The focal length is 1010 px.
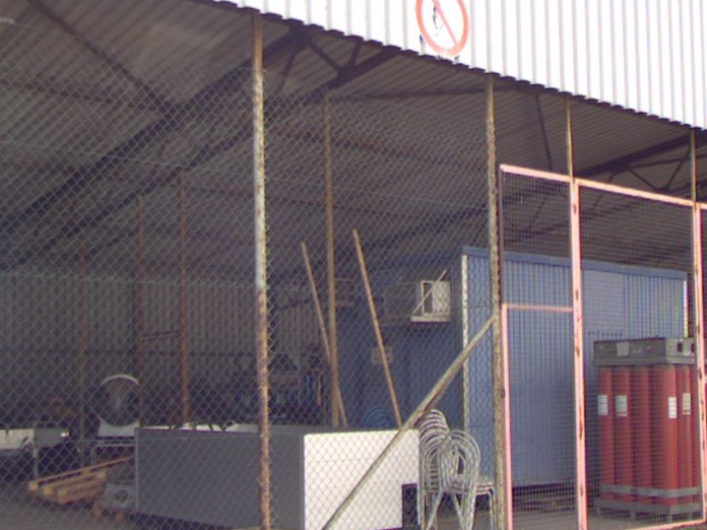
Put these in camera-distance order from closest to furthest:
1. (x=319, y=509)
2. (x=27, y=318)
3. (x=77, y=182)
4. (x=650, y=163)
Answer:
(x=319, y=509), (x=77, y=182), (x=650, y=163), (x=27, y=318)

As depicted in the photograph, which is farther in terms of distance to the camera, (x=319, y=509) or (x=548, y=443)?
(x=548, y=443)

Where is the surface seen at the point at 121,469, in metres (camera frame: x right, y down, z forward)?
(-2.65, 2.24, 11.23)

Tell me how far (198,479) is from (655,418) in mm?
4782

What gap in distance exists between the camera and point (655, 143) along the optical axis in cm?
1639

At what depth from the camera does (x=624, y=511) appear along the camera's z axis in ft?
36.6

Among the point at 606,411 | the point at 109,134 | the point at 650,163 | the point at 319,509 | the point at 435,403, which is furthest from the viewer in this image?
the point at 650,163

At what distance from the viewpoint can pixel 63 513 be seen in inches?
441

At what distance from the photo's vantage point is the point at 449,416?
11.0 meters

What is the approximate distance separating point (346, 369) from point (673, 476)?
13.1 ft

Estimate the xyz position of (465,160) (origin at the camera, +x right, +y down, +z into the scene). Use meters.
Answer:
(1.78, -1.58, 16.50)

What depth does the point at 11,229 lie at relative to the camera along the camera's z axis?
56.8ft

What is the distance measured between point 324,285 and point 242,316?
1168 cm

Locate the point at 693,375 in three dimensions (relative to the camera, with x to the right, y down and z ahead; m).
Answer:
(3.52, 1.11, 10.66)

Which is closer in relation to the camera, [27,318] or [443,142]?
[443,142]

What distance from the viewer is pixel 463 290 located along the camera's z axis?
10927mm

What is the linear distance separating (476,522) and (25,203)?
10.3 m

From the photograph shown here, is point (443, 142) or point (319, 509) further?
point (443, 142)

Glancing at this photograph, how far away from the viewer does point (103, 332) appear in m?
21.3

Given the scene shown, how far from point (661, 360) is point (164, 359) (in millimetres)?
13840

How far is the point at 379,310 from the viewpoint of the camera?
1192 centimetres

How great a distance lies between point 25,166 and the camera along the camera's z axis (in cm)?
1516

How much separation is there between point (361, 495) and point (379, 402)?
366 cm
